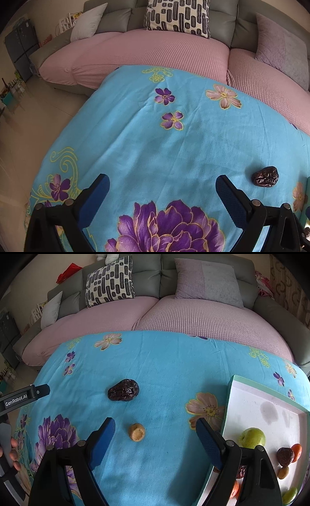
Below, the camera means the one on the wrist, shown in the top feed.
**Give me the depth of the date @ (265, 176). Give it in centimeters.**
around 13.9 cm

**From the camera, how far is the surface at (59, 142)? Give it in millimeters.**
around 207 mm

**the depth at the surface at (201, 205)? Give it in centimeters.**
around 14.5 cm

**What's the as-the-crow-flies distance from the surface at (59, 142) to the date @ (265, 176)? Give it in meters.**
around 0.385 m

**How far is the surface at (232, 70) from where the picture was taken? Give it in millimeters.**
around 400 mm

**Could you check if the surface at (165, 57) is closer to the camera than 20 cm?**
no

